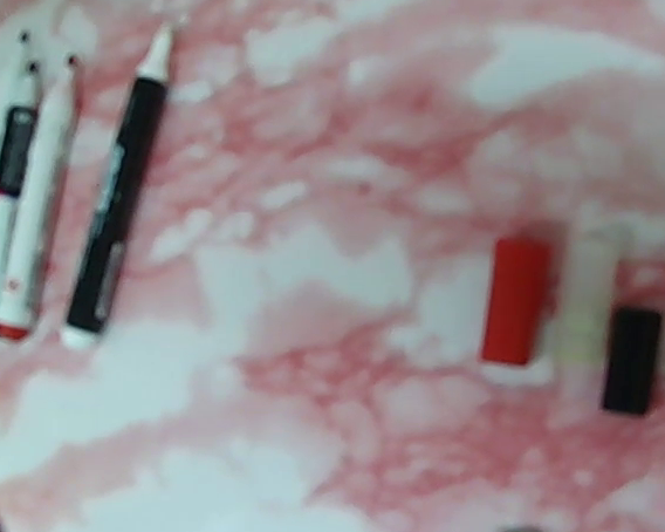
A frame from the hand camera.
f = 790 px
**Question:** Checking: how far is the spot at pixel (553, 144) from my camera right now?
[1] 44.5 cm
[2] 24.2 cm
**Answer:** [2] 24.2 cm

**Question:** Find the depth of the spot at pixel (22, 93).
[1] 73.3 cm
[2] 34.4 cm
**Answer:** [2] 34.4 cm

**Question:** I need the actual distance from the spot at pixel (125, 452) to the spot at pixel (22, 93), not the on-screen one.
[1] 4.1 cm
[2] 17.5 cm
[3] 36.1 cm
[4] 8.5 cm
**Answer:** [2] 17.5 cm

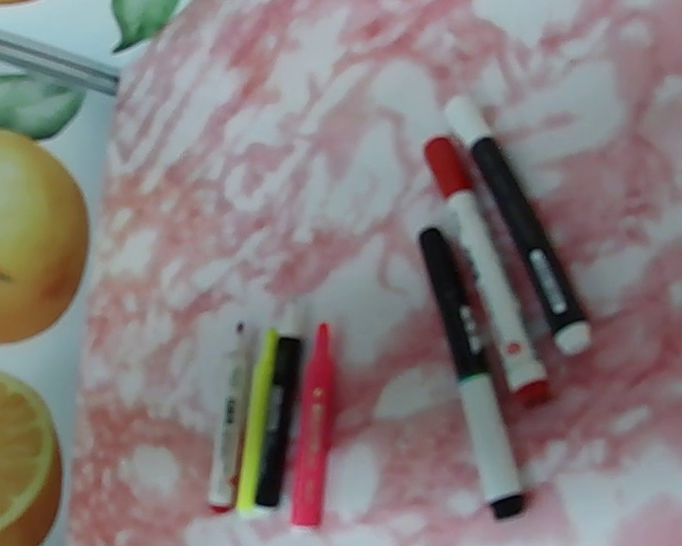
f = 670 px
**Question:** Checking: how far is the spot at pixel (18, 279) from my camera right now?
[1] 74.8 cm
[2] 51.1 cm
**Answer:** [1] 74.8 cm

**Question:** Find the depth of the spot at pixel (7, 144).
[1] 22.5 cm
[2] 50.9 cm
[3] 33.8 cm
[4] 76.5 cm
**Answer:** [4] 76.5 cm

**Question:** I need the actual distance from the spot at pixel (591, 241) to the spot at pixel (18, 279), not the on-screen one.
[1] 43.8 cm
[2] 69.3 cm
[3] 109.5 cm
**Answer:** [2] 69.3 cm

